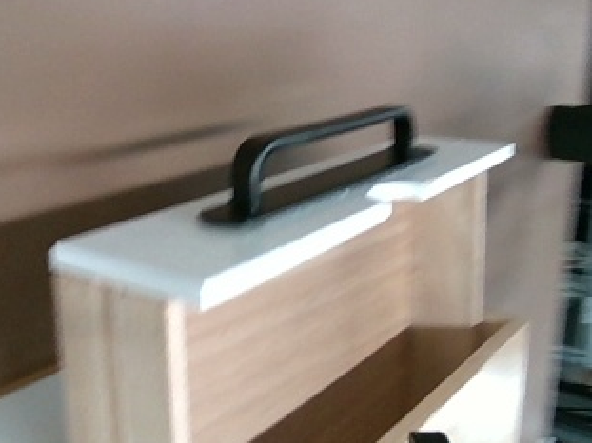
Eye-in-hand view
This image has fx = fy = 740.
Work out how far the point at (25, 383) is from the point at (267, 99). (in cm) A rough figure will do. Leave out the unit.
28

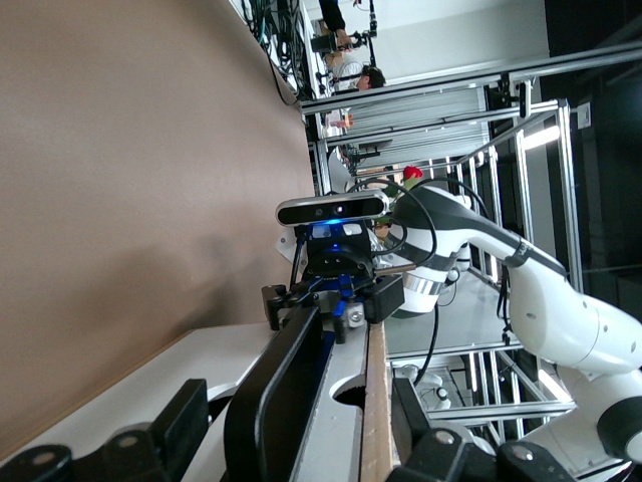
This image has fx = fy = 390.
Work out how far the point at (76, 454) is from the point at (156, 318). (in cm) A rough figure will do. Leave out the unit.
17

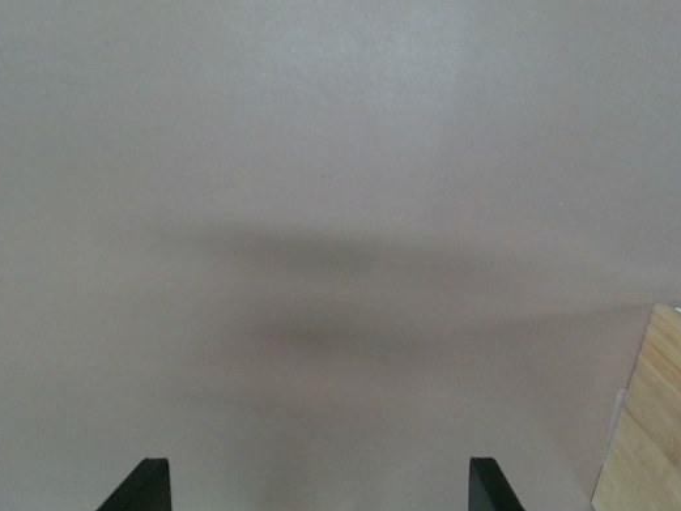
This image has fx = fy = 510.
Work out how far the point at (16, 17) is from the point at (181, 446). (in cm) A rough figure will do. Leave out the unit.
47

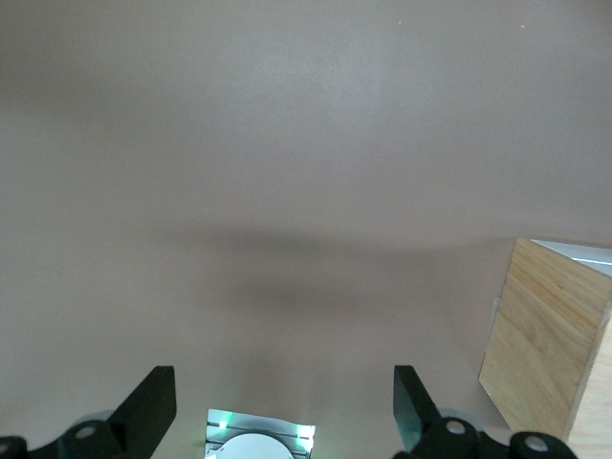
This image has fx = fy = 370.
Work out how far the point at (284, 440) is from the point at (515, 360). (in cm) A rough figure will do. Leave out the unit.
43

